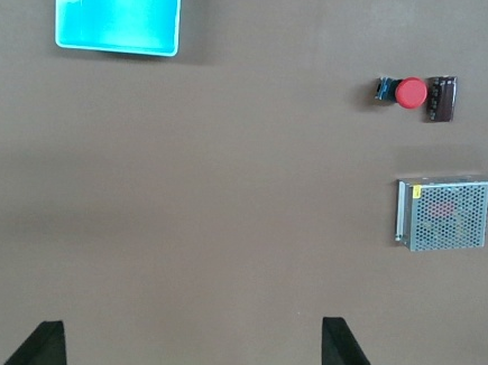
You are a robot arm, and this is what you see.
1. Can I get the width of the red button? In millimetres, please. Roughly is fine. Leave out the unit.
41
